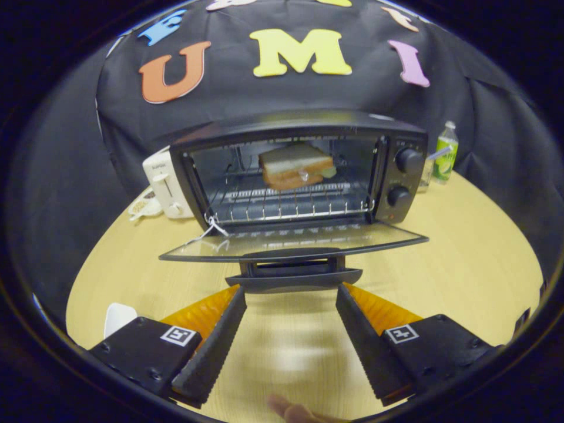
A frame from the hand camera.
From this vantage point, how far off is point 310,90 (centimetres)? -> About 52.7 centimetres
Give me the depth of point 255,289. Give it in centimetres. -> About 13.9 centimetres
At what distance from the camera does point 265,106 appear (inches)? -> About 21.9 inches
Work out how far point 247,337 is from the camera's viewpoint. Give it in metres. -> About 0.158 metres
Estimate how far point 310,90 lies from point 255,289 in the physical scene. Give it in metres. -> About 0.680 metres
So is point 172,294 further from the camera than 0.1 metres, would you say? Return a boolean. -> True
